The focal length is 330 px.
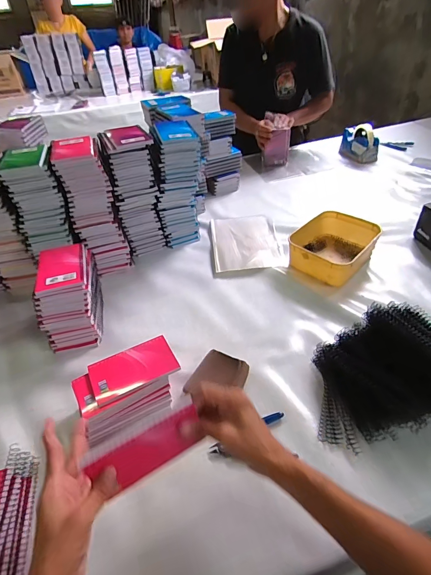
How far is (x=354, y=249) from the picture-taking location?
0.83 m

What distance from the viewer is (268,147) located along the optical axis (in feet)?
4.17

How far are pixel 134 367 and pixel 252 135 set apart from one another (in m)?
1.17

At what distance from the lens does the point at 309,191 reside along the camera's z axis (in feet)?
3.84

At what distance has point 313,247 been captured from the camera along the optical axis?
0.84 meters

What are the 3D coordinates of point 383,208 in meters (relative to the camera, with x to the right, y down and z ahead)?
(0.520, -0.242, 1.020)

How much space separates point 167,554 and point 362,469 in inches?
10.62

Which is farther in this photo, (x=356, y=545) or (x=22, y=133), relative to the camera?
(x=22, y=133)

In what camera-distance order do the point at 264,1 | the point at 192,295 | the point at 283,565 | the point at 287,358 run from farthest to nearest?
the point at 264,1, the point at 192,295, the point at 287,358, the point at 283,565

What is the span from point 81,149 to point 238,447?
653 millimetres

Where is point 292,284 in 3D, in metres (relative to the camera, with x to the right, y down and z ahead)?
(0.173, -0.006, 0.747)

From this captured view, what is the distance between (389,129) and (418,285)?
146.5 cm

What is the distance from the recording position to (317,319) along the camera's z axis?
657 millimetres

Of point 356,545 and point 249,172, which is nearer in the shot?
point 356,545

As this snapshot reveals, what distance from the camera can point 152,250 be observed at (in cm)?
90.4

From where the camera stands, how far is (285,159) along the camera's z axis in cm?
129.6

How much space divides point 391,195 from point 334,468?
3.063 feet

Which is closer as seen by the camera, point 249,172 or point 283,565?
point 283,565

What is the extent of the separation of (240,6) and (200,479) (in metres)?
1.56

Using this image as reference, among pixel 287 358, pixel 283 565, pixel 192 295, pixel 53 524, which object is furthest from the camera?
pixel 192 295

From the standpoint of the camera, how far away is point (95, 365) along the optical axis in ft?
1.74

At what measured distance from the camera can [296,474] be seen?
344 millimetres

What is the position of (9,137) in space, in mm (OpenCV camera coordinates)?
(-550, -401, 883)
